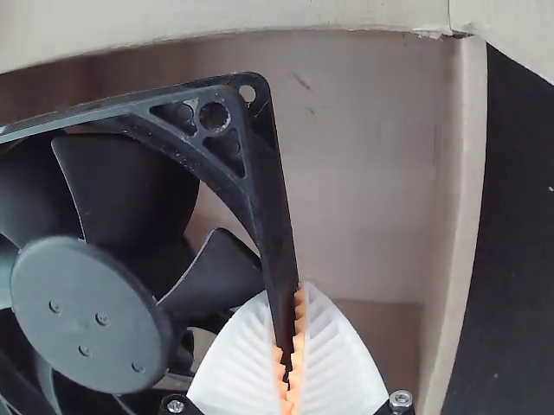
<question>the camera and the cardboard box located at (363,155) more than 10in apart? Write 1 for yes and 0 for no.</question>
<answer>0</answer>
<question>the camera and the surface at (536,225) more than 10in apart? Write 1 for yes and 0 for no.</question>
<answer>0</answer>
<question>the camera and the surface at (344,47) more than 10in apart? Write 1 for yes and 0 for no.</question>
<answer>0</answer>
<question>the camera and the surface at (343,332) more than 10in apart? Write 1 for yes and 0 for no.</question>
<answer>0</answer>
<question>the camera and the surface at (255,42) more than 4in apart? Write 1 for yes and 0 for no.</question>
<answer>1</answer>
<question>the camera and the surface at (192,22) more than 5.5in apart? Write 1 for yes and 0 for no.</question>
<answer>0</answer>
